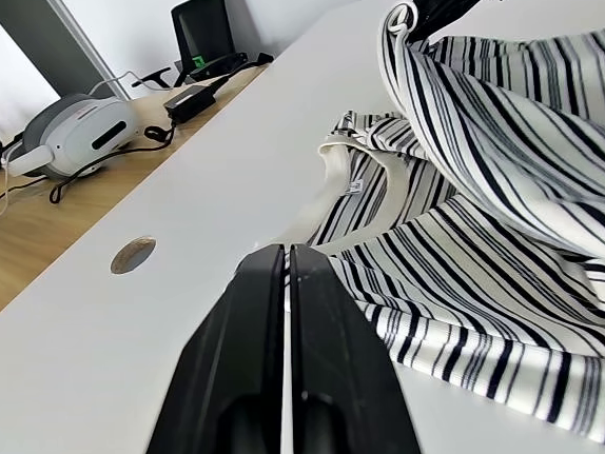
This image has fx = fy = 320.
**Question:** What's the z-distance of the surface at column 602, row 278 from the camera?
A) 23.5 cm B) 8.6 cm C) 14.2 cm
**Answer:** C

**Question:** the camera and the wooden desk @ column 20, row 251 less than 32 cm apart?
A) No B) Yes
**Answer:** A

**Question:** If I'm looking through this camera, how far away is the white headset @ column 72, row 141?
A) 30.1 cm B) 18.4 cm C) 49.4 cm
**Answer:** C

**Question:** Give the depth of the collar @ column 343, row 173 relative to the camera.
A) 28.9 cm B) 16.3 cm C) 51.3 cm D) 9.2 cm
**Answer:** A

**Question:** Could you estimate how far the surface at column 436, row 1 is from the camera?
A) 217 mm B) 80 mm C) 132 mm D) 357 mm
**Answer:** A

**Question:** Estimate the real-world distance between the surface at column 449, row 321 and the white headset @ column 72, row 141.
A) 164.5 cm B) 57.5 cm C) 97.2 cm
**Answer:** B

